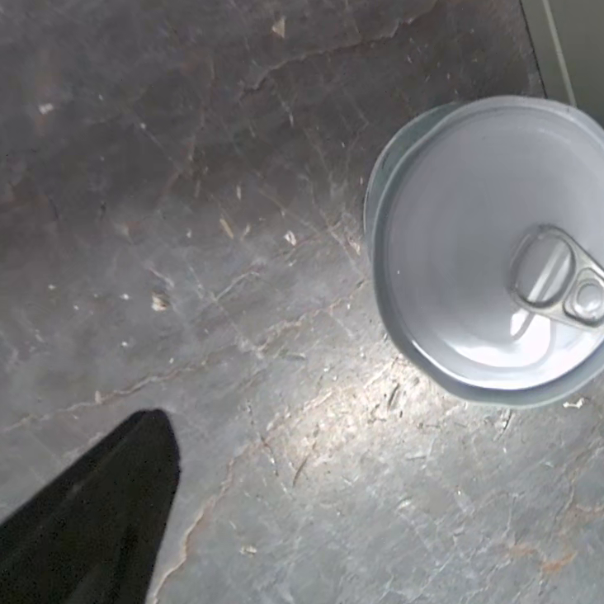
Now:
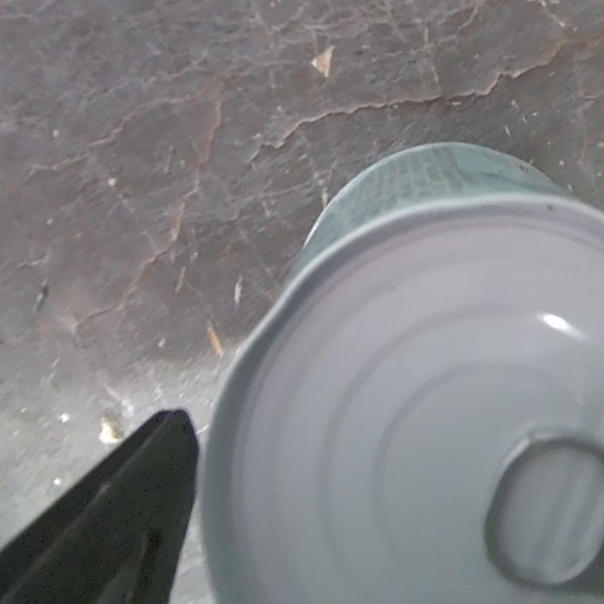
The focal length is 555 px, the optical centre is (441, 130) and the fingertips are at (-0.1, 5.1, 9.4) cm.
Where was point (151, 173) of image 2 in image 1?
[170, 116]
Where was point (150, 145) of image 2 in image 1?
[167, 97]
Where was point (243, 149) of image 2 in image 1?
[231, 92]
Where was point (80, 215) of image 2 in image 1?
[123, 151]
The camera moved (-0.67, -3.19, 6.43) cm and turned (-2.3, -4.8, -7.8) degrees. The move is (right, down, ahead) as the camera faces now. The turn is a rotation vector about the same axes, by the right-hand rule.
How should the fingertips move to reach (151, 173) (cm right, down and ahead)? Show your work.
Match in image 1: (170, 116)
Lens distortion: small
With the camera's turn undone = (170, 116) rotated by (2.3, 4.8, 7.8) degrees = (230, 62)
Shift in y = 62 - 173 = -111 px
Pixels from centre = 62 - 130 = -68 px
Depth = (focal length * move down - pixels from centre * move ahead) / shift = (555 * (-3.19) - (-68) * 6.43) / (-111) = (-1770.45 - (-437.24)) / (-111) = -1333.21 / (-111) = 12.0 cm
Right of the camera = (x - centre x) * depth / focal length = (151 - 441) * 12.0 / 555 = -6.3 cm
Down from the camera = (y - centre y) * depth / focal length = (173 - 130) * 12.0 / 555 = 0.9 cm
Offset = (right, down, depth) - fingertips = (-6.3, 0.9, 12.0) - (-0.1, 5.1, 9.4) = (-6.2, -4.2, 2.6) cm
Between the fingers? no
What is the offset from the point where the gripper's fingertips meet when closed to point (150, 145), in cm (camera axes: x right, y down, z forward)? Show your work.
Match in image 1: (167, 97)
Lens distortion: small
With the camera's turn undone = (167, 97) rotated by (2.3, 4.8, 7.8) degrees = (230, 44)
Shift in y = 44 - 145 = -101 px
Pixels from centre = 44 - 130 = -86 px
Depth = (focal length * move down - pixels from centre * move ahead) / shift = (555 * (-3.19) - (-86) * 6.43) / (-101) = (-1770.45 - (-552.98)) / (-101) = -1217.47 / (-101) = 12.1 cm
Right of the camera = (x - centre x) * depth / focal length = (150 - 441) * 12.1 / 555 = -6.3 cm
Down from the camera = (y - centre y) * depth / focal length = (145 - 130) * 12.1 / 555 = 0.3 cm
Offset = (right, down, depth) - fingertips = (-6.3, 0.3, 12.1) - (-0.1, 5.1, 9.4) = (-6.2, -4.8, 2.7) cm
Between the fingers? no
